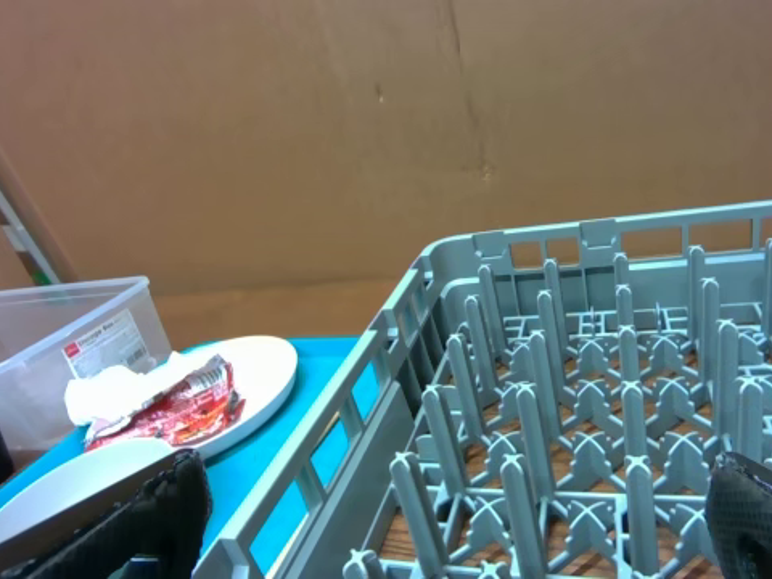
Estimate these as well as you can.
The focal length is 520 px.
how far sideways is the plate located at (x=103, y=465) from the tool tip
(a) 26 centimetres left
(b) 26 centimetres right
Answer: a
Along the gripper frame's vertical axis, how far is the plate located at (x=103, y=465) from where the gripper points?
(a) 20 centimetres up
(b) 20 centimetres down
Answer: b
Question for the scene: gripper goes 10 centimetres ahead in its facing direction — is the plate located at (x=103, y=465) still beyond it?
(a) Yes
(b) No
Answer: a
